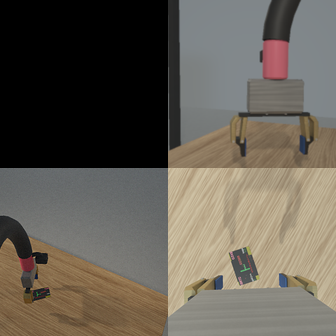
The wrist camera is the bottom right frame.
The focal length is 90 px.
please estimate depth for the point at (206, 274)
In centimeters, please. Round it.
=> The depth is 22 centimeters.
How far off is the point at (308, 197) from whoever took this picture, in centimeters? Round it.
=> Somewhere near 22 centimeters.
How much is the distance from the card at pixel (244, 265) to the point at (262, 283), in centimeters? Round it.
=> 6 centimeters
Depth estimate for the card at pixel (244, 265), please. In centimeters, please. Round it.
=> Approximately 22 centimeters.
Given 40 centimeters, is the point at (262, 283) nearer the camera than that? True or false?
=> true
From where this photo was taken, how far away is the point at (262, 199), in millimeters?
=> I'd estimate 215 millimeters.
